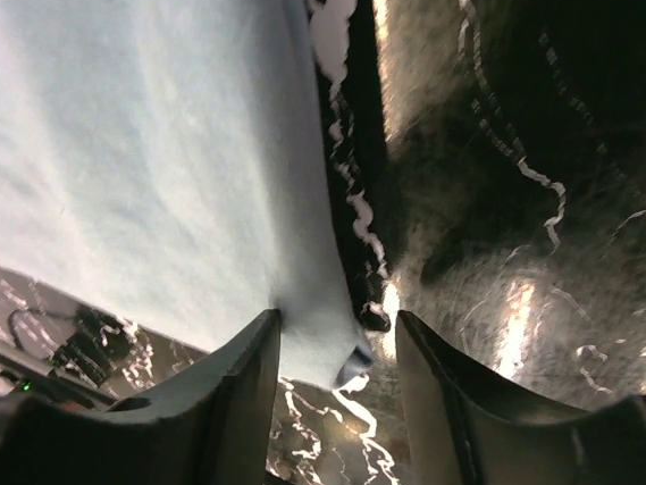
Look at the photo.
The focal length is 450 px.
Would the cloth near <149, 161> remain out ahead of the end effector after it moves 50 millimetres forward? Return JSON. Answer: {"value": false}
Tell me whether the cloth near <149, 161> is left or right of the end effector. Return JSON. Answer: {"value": "left"}
